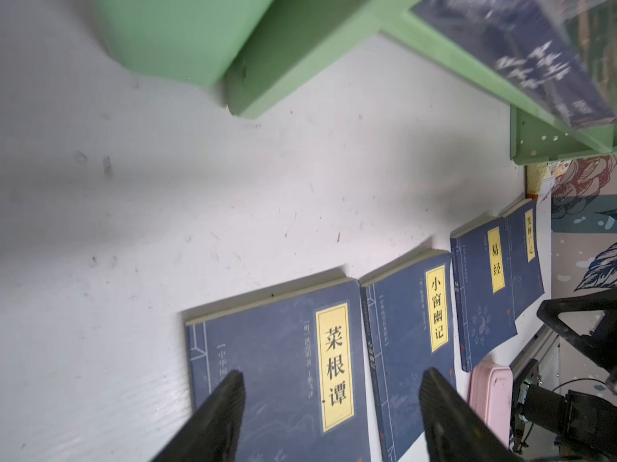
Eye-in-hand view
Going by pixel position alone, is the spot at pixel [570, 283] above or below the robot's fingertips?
above
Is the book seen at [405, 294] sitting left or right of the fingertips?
right
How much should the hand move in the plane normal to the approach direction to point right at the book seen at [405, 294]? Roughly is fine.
right: 79 mm, down: 93 mm
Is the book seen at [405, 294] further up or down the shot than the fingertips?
up
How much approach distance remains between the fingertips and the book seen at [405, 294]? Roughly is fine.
156 mm
